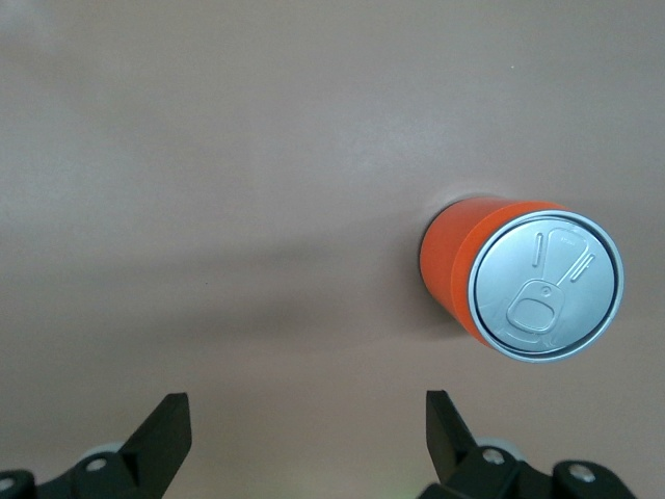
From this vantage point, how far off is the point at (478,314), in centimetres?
43 centimetres
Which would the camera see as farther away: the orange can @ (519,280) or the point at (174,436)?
The orange can @ (519,280)
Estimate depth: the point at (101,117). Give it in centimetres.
58 centimetres
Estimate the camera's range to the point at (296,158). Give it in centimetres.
59 centimetres
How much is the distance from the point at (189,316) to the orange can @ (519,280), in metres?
0.48 metres
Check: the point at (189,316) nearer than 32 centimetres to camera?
Nope
